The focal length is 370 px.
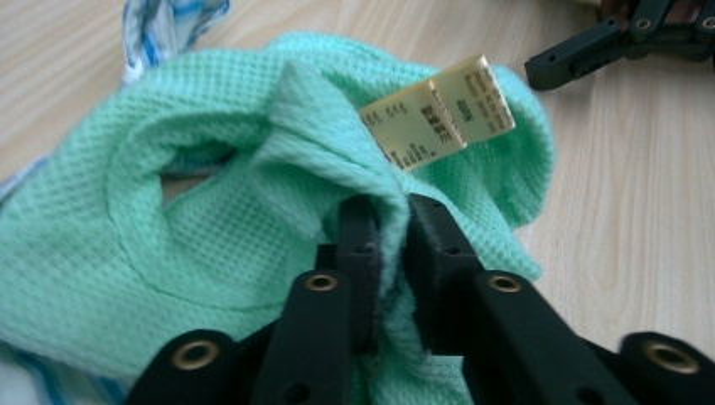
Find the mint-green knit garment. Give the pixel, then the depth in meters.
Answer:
[209, 220], 0.108 meters

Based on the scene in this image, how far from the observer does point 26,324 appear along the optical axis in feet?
0.267

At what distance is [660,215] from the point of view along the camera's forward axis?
0.571 feet

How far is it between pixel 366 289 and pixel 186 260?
5.6cm

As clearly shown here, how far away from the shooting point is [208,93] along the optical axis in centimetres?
10.0

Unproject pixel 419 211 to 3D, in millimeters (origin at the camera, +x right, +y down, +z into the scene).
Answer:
(16, 2, 94)

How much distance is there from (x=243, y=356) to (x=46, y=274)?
0.208 ft

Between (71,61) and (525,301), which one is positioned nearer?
(525,301)

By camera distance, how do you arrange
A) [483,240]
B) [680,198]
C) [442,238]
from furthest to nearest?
[680,198], [483,240], [442,238]

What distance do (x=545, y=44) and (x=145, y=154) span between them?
0.226 m

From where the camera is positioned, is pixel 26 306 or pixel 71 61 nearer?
pixel 26 306

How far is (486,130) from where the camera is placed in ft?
0.320

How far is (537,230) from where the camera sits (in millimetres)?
154

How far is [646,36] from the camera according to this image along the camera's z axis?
0.523 feet

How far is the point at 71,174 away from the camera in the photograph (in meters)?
0.091

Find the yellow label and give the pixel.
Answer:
[439,115]

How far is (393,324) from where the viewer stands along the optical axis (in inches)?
3.52

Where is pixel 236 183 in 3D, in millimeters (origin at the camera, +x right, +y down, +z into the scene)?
(-37, -6, 113)
